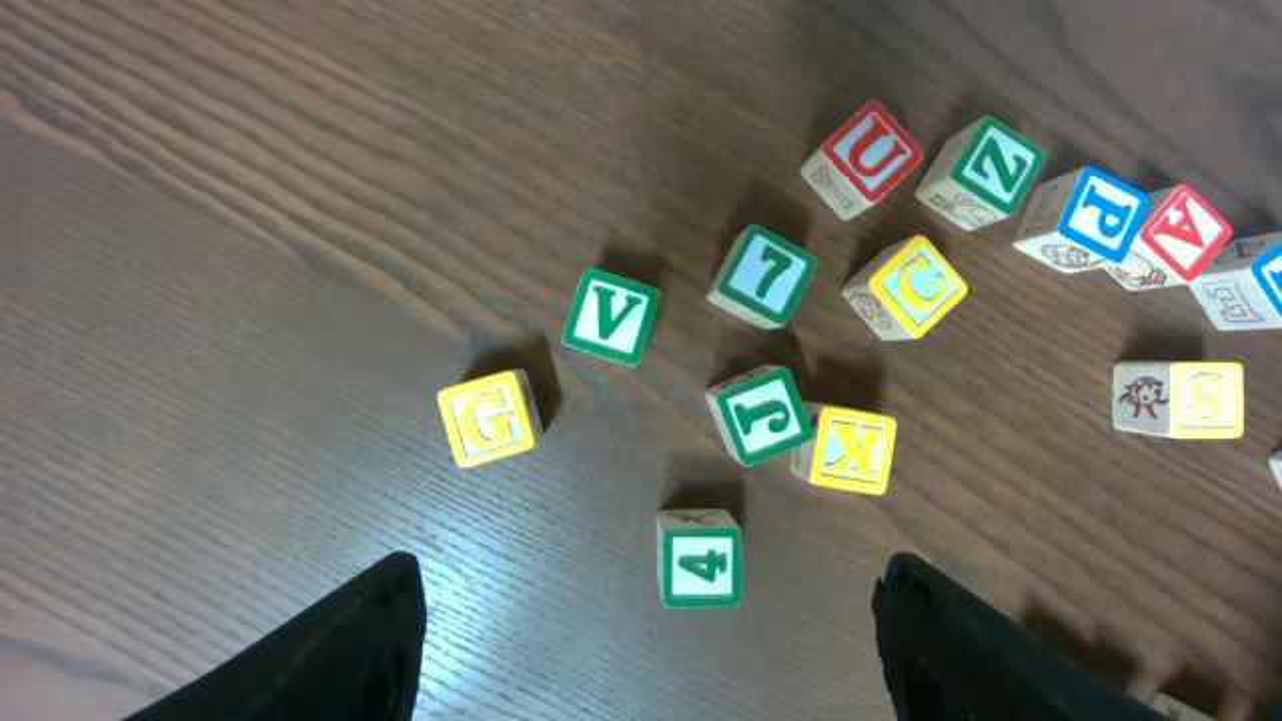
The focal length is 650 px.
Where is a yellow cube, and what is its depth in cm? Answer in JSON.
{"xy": [487, 403], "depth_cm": 24.1}
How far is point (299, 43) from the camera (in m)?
0.267
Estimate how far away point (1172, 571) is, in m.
0.285
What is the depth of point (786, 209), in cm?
27.7
